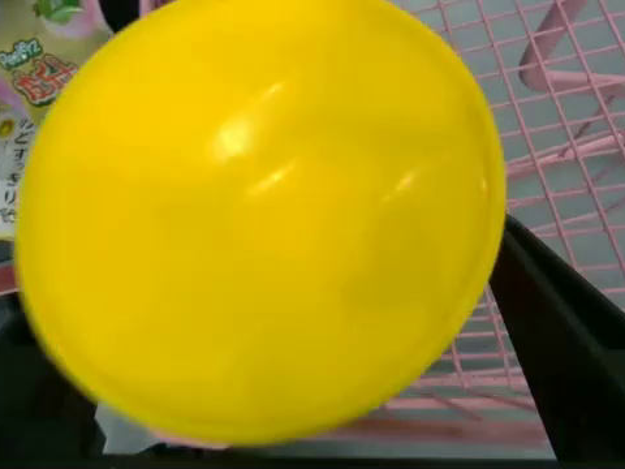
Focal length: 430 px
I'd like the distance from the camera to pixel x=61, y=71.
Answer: Somewhere near 32.6 cm.
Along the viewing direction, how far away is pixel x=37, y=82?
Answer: Somewhere near 34.2 cm.
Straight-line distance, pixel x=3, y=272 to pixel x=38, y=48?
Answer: About 29.6 cm, straight-line.
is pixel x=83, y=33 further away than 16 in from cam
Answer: No
